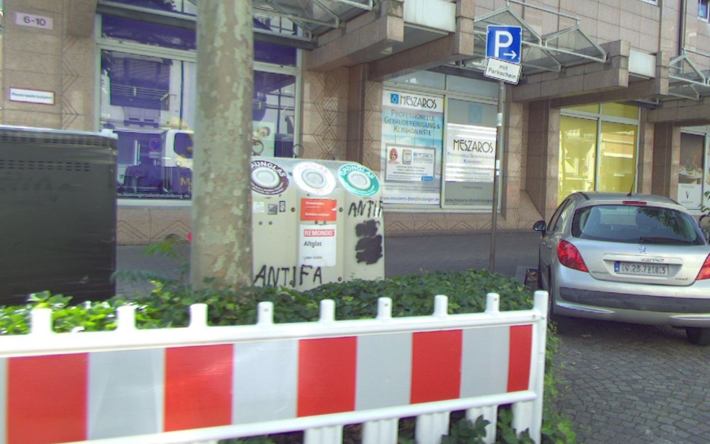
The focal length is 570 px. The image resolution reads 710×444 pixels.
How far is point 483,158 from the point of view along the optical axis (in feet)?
45.4

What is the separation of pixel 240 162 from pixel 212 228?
35 centimetres

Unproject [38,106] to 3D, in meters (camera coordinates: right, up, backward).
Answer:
(-5.01, 1.80, -9.78)

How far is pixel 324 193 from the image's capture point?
576cm

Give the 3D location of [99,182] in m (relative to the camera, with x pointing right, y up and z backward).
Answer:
(-2.03, 0.31, -4.86)

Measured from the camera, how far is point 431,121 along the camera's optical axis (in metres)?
13.1

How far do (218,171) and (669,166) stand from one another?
17.7 meters

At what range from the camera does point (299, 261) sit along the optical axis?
569 cm

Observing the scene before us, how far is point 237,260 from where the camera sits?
2.85m

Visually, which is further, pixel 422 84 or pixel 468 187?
pixel 468 187

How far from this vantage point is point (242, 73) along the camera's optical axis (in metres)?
2.84

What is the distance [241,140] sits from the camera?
9.14ft

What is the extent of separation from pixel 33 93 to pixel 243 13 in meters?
8.37

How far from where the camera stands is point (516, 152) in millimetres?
14207

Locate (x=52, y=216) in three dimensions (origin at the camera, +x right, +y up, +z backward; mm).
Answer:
(-2305, 49, -4730)

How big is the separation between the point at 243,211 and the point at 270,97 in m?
9.53

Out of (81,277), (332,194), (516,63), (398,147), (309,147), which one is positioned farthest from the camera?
(398,147)

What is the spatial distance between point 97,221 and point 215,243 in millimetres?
2555

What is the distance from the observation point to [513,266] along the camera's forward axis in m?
8.91

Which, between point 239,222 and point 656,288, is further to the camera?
point 656,288

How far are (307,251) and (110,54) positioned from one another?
22.9ft

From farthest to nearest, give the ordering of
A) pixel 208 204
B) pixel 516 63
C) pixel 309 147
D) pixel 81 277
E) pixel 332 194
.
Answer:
pixel 309 147 > pixel 516 63 > pixel 332 194 > pixel 81 277 > pixel 208 204

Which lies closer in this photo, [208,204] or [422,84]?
[208,204]
